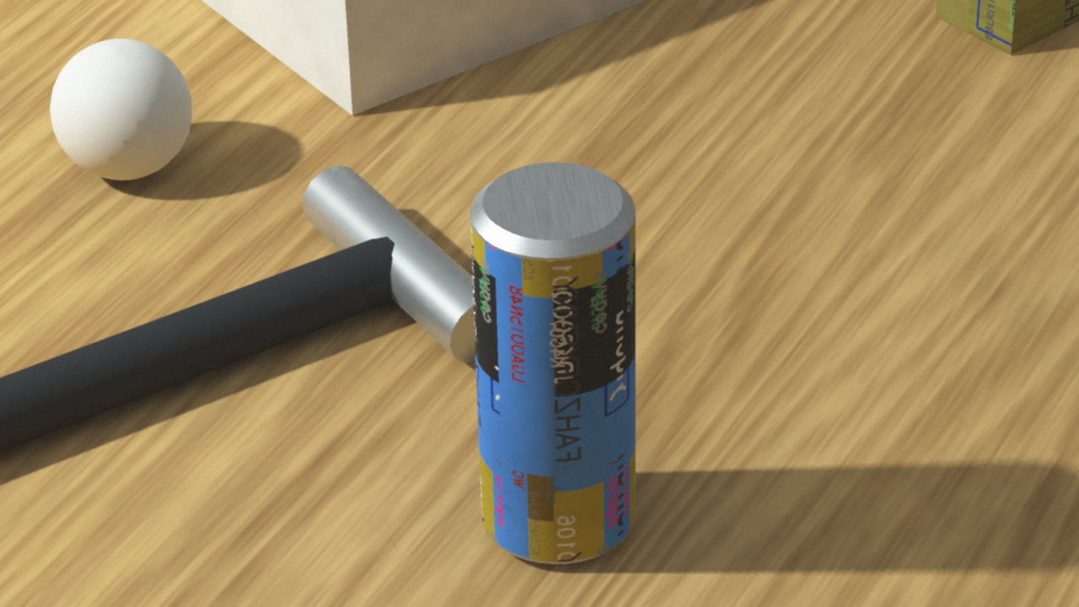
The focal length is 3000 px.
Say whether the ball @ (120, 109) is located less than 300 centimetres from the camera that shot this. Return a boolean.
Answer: true
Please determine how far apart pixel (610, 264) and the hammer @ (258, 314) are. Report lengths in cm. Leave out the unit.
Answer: 20.0
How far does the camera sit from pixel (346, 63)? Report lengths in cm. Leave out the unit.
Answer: 124.1
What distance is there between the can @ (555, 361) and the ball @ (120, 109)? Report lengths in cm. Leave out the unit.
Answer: 29.1
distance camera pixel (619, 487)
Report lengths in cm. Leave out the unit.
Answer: 100.7
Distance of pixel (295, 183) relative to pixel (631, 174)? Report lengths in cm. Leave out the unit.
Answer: 13.6
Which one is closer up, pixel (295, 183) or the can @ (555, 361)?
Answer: can @ (555, 361)
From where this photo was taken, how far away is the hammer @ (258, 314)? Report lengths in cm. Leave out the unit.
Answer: 110.4
